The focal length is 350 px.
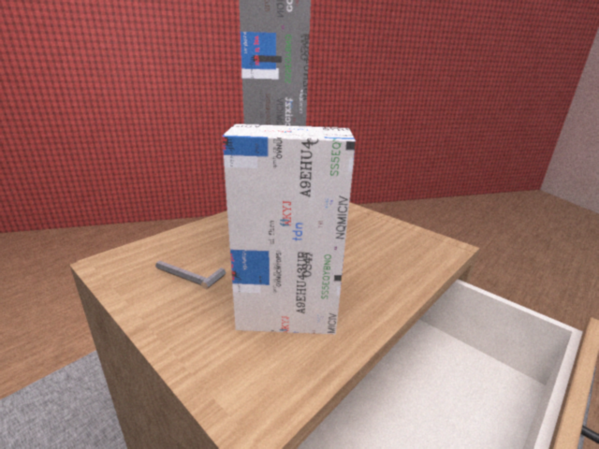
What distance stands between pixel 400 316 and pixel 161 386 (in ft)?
0.697

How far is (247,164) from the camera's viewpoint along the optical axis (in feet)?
0.772

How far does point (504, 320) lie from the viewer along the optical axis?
41.7 centimetres

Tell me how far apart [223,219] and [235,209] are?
0.259 m

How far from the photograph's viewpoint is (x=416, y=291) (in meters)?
0.361

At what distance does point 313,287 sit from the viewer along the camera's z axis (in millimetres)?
279

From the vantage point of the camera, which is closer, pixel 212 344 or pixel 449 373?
pixel 212 344

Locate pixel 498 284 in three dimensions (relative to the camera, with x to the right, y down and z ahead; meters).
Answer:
(1.365, 0.414, 2.373)

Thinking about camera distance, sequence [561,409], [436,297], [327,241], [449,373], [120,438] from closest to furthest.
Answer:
[327,241]
[561,409]
[436,297]
[449,373]
[120,438]

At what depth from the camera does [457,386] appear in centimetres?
40.1

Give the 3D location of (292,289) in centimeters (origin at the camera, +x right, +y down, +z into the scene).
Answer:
(-0.6, 5.3, 28.1)

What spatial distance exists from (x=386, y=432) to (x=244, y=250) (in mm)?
246

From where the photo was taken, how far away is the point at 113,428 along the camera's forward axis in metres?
0.619

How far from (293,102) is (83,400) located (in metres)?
0.708

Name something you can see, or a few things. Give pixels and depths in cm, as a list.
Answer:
- hex key (191, 275): 36.0 cm
- box (287, 224): 25.5 cm

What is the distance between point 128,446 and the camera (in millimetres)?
514

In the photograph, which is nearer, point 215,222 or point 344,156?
point 344,156

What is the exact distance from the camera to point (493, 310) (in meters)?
0.422
